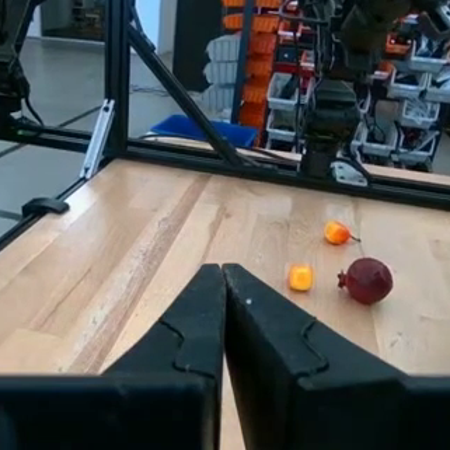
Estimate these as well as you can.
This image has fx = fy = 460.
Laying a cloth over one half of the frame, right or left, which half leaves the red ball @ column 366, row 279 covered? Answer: right
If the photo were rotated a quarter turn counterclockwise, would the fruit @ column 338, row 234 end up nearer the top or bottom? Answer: top
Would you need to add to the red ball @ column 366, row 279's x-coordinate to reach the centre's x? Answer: no
